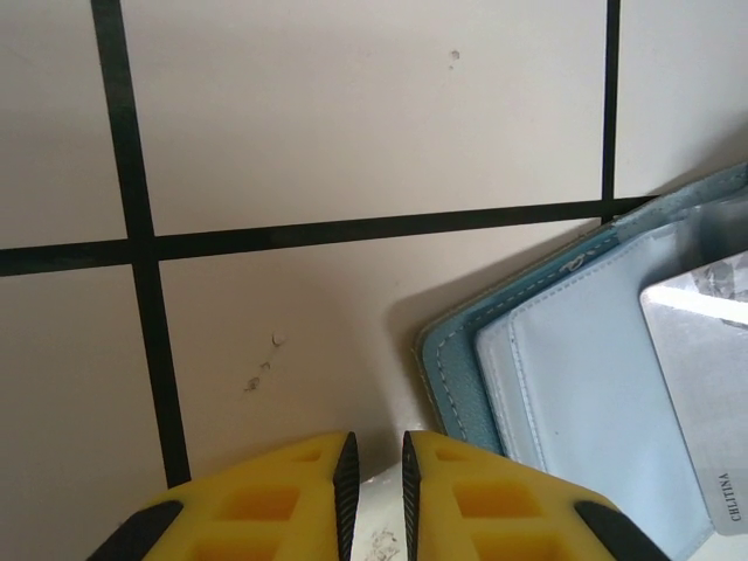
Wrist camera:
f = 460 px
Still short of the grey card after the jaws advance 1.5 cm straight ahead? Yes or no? Yes.
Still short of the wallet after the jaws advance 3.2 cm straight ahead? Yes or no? No.
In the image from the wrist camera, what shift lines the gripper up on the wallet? Right: 3.6 cm, up: 1.0 cm.
